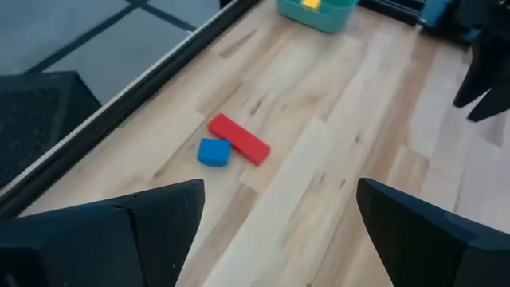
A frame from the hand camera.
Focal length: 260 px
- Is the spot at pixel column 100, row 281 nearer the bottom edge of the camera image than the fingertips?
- Yes.
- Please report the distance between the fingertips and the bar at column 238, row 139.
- 247mm away.
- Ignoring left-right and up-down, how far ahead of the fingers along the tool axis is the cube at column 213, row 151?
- The cube at column 213, row 151 is 214mm ahead.
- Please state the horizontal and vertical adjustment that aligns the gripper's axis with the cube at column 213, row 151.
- Go 68mm to the left and 65mm down.
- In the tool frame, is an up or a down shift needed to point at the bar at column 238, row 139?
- Move the gripper down.
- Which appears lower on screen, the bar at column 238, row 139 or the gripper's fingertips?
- In the camera image, the gripper's fingertips appear lower than the bar at column 238, row 139.
